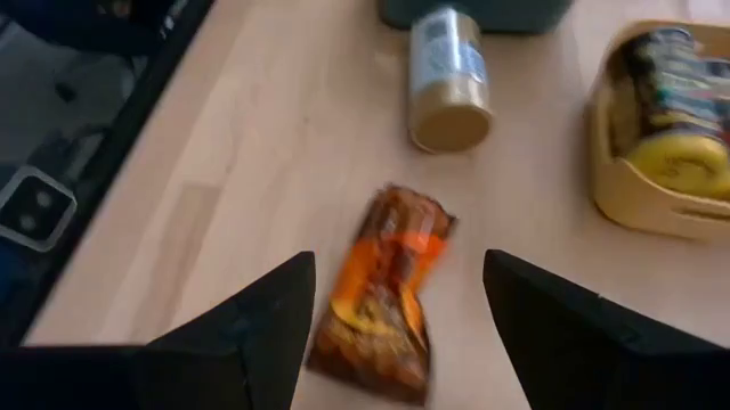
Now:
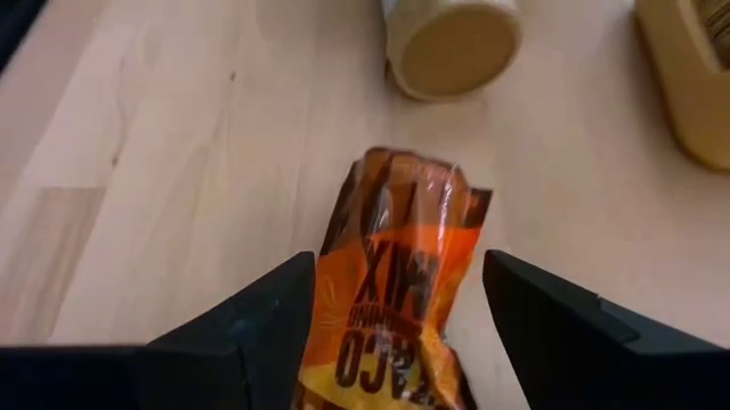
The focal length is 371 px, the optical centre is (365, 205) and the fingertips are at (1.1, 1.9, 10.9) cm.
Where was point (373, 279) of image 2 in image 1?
[380, 260]
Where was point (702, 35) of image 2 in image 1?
[605, 136]
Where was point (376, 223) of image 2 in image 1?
[386, 228]
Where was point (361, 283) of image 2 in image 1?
[373, 261]
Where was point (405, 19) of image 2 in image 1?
[422, 107]
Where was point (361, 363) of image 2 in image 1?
[368, 305]
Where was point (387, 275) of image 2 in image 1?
[388, 258]
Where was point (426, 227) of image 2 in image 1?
[414, 234]
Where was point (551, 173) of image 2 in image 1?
[506, 210]
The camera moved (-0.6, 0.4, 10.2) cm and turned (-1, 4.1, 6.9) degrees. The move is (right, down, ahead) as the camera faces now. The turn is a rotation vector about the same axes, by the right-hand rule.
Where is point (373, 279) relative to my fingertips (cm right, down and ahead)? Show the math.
Same point in image 1: (380, 260)
Lens distortion: small
Corrected for the turn = (380, 260) rotated by (1, -4.1, -6.9) degrees = (360, 253)
Shift in y = 253 − 279 = -26 px
Pixels from centre = 253 − 205 = 48 px
Depth = (focal length × move down − pixels from centre × move ahead) ÷ shift = (371 × 0.4 − 48 × 10.2) ÷ (-26) = (148.4 − 489.6) ÷ (-26) = -341.2 ÷ (-26) = 13.1 cm
Right of the camera = (x − centre x) × depth ÷ focal length = (373 − 365) × 13.1 ÷ 371 = 0.3 cm
Down from the camera = (y − centre y) × depth ÷ focal length = (279 − 205) × 13.1 ÷ 371 = 2.6 cm
Offset = (right, down, depth) − fingertips = (0.3, 2.6, 13.1) − (1.1, 1.9, 10.9) = (-0.8, 0.7, 2.2) cm
Between the fingers? no
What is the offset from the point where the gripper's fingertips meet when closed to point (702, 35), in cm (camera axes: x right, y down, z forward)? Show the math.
Same point in image 1: (605, 136)
Lens distortion: small
Corrected for the turn = (605, 136) rotated by (1, -4.1, -6.9) degrees = (560, 107)
Shift in x = 560 − 702 = -142 px
Pixels from centre = 560 − 365 = 195 px
Depth = (focal length × move right − pixels from centre × move ahead) ÷ shift = (371 × (-0.6) − 195 × 10.2) ÷ (-142) = (-222.6 − 1989) ÷ (-142) = -2211.6 ÷ (-142) = 15.6 cm
Right of the camera = (x − centre x) × depth ÷ focal length = (702 − 365) × 15.6 ÷ 371 = 14.2 cm
Down from the camera = (y − centre y) × depth ÷ focal length = (35 − 205) × 15.6 ÷ 371 = -7.1 cm
Offset = (right, down, depth) − fingertips = (14.2, -7.1, 15.6) − (1.1, 1.9, 10.9) = (13.1, -9.0, 4.7) cm
Between the fingers? no
